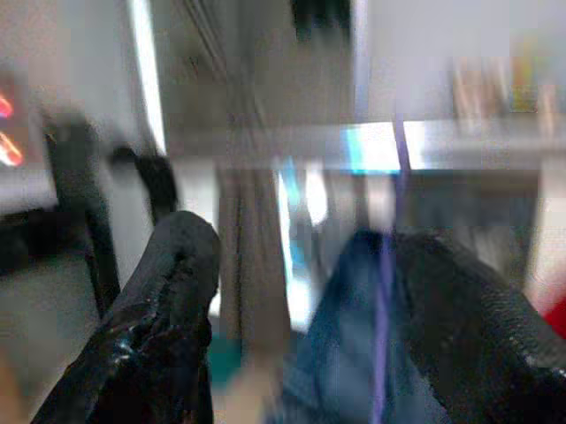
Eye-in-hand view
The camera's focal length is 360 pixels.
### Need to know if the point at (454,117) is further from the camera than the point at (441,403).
yep

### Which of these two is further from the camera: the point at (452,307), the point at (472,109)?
the point at (472,109)

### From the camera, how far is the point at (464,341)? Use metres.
0.069 m

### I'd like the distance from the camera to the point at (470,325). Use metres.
0.068 m

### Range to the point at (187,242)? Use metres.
0.082 m

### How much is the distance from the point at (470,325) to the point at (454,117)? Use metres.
0.973 m

